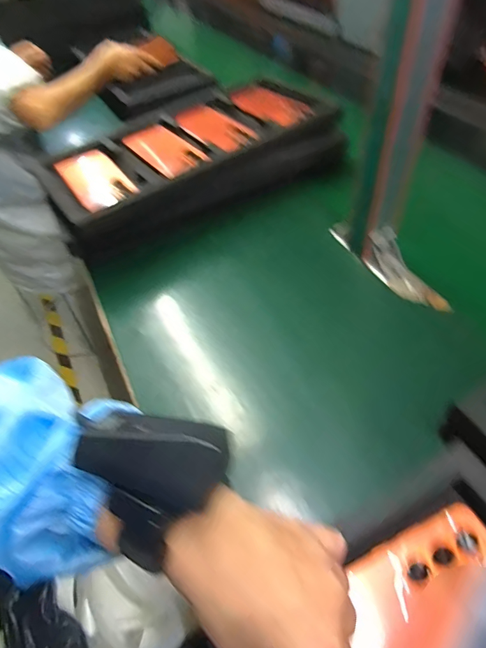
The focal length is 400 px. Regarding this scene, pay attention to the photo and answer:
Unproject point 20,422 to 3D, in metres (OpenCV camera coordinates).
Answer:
(-0.111, 0.049, 0.202)

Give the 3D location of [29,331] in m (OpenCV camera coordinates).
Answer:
(-0.808, 0.028, 1.534)

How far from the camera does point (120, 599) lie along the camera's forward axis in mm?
504

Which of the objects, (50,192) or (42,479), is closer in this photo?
(42,479)

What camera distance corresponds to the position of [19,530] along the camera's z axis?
0.625 feet

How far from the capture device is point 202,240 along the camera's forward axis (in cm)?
69.8

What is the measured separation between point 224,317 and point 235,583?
0.758 m

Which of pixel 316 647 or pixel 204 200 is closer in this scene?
pixel 316 647

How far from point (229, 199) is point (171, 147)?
4.87 inches

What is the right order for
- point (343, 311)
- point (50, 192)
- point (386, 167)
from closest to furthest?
point (386, 167), point (50, 192), point (343, 311)

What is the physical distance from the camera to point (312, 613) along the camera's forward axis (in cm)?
19.5

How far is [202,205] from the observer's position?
0.646 meters

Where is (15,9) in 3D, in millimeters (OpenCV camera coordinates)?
(-619, -855, 1102)

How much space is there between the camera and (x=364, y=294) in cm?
90.8

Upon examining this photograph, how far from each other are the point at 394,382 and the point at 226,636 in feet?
2.833

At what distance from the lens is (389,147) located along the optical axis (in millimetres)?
440

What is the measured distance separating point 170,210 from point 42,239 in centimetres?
61.5

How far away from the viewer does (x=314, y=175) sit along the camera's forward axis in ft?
2.260

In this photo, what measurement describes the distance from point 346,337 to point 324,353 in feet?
0.226

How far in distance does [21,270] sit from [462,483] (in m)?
1.177

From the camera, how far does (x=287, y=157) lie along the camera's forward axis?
0.652 meters

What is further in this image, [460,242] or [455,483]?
[460,242]

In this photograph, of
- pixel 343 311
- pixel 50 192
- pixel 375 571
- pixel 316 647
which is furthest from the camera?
pixel 343 311
